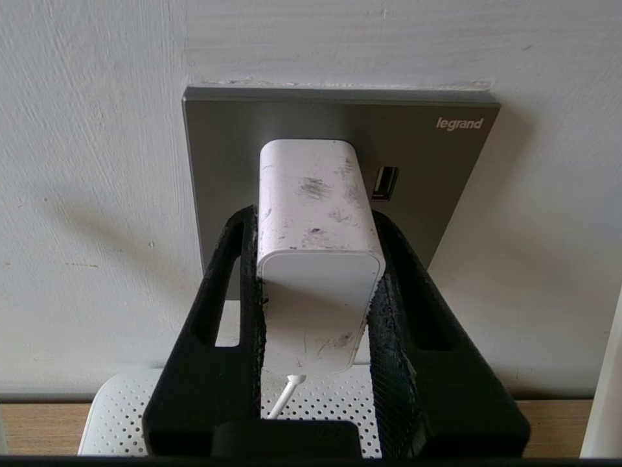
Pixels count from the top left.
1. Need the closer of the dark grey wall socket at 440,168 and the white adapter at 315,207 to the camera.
Pretty sure it's the white adapter.
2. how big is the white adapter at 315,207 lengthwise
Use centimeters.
My estimate is 6.9 centimeters.
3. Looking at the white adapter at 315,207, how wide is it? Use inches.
About 1.1 inches across.
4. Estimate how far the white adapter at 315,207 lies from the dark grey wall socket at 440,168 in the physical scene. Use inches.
They're about 2.0 inches apart.
